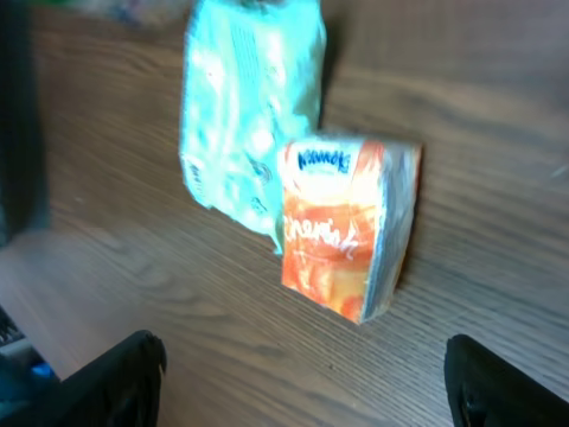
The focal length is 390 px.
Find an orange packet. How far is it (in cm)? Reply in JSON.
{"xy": [347, 173], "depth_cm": 14.8}
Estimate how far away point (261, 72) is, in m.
0.164
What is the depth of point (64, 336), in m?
0.464
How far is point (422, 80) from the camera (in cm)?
15.5
